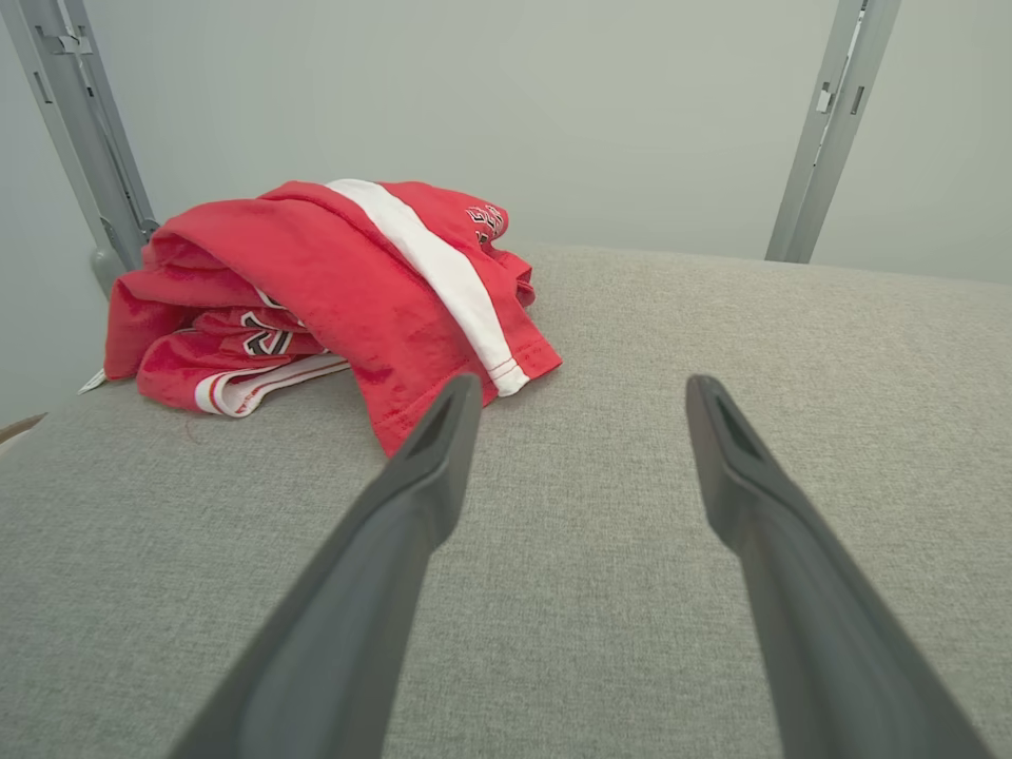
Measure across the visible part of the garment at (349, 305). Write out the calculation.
Actual span ≈ 23.1 cm
Endpoints: (144, 261), (553, 350)
Apparent span = sqrt((553 - 144)^2 + (350 - 261)^2) = 419 px
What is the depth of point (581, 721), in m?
0.18
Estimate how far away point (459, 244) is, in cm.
30.0
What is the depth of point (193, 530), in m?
0.22
